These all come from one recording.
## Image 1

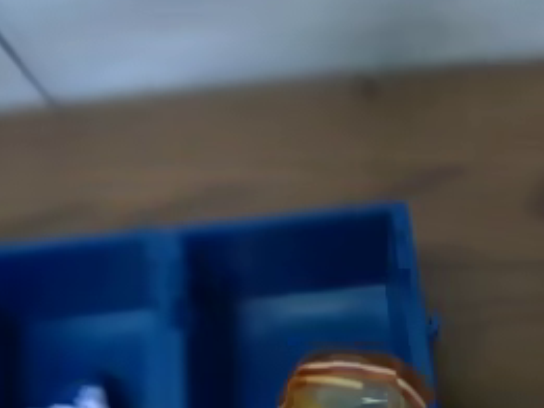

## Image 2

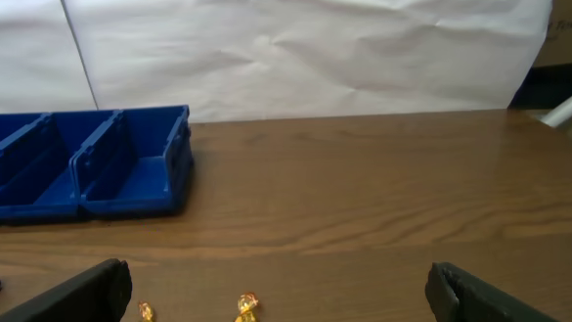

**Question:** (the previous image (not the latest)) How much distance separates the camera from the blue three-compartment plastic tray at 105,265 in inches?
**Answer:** 11.8 inches.

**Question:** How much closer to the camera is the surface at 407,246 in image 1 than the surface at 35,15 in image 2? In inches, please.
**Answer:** 9.0 inches.

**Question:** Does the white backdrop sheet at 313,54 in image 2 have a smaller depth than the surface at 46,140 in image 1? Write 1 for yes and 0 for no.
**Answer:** 0

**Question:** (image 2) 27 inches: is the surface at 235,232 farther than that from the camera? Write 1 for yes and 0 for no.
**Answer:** 0

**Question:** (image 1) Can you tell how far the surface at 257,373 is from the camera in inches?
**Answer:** 13.0 inches.

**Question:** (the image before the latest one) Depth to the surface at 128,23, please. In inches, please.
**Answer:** 13.8 inches.

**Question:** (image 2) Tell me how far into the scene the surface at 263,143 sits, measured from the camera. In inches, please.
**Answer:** 21.0 inches.

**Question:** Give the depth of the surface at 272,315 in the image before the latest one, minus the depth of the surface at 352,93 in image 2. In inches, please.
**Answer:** -10.4 inches.

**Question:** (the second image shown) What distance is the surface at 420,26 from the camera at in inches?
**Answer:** 22.0 inches.

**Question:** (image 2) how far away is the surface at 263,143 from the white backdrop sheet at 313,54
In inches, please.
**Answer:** 7.1 inches.

